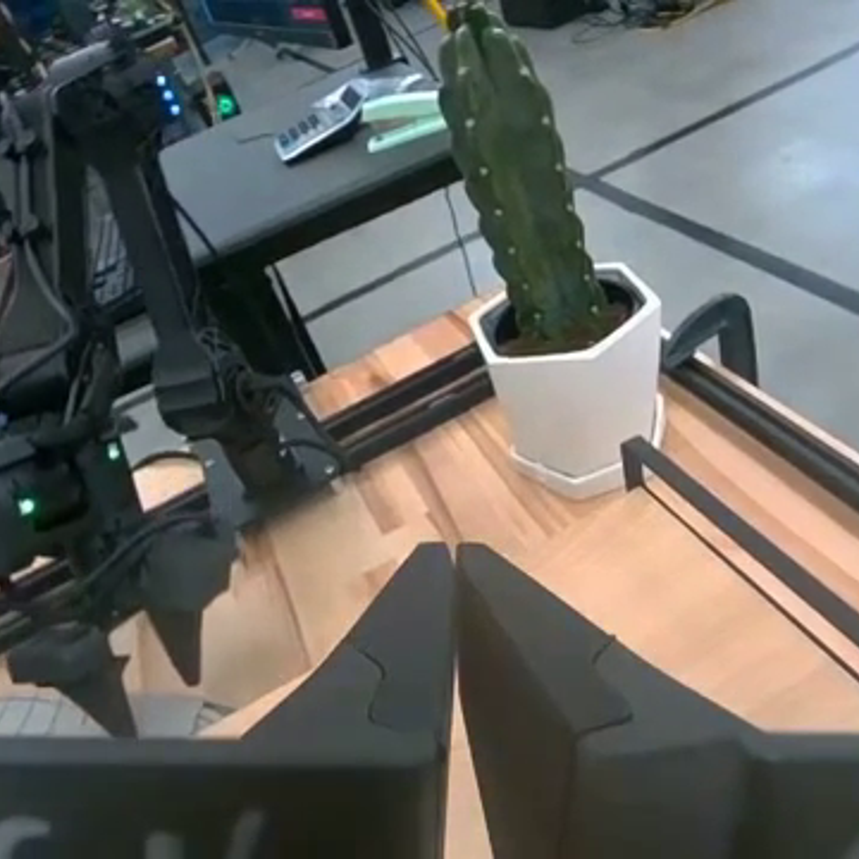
Need to align with the cactus near (497, 106): what's my horizontal and vertical correction?
A) 5.4 cm to the left, 7.7 cm up
B) 5.4 cm to the left, 7.7 cm down
C) 5.4 cm to the right, 7.7 cm down
D) 5.4 cm to the right, 7.7 cm up
=> D
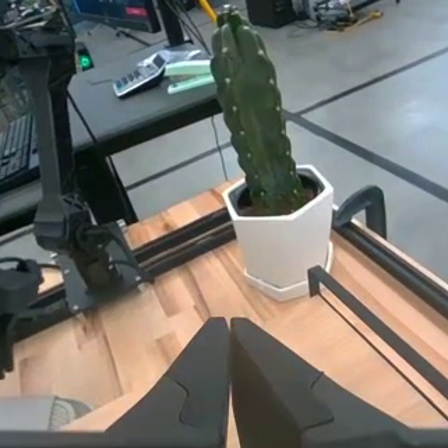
Need to align with the cactus near (242, 67): what's my horizontal and vertical correction?
A) 4.1 cm to the left, 7.2 cm up
B) 4.1 cm to the right, 7.2 cm up
C) 4.1 cm to the right, 7.2 cm down
D) 4.1 cm to the left, 7.2 cm down
=> B
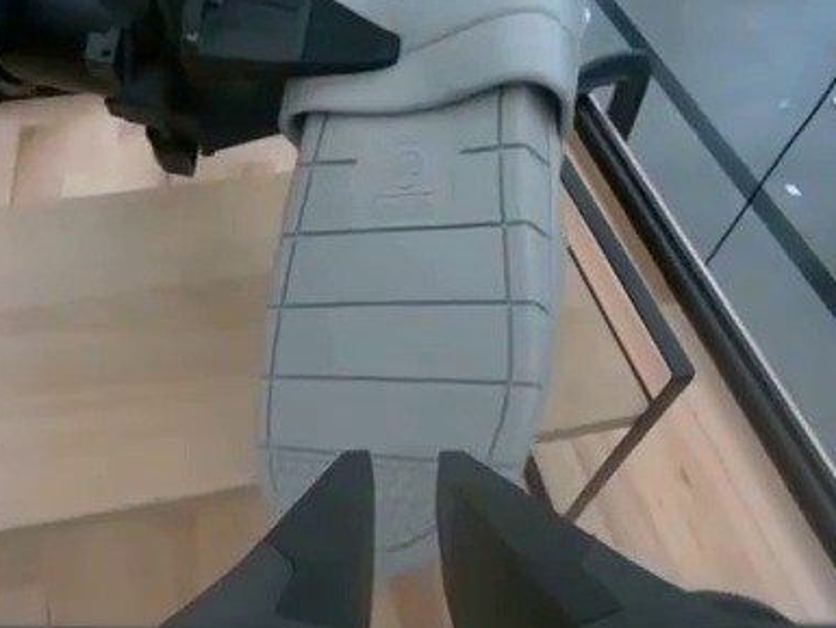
Need to align with the treaded sole near (418, 264): what's my horizontal and vertical correction? (Unit: cm)
=> 1.2 cm to the right, 0.0 cm up
